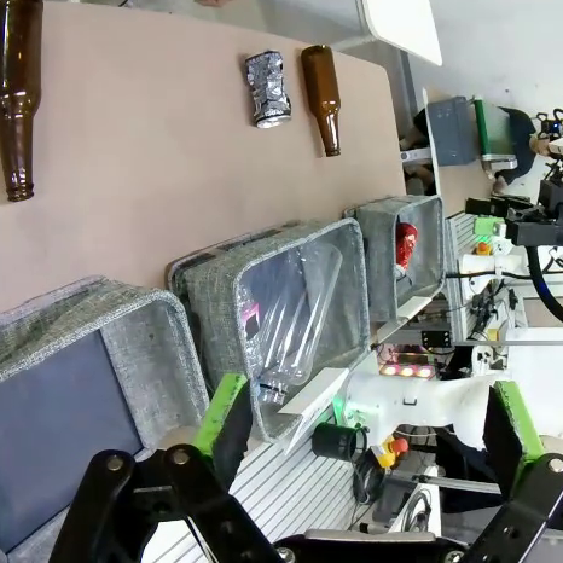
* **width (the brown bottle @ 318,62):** 5.1 centimeters
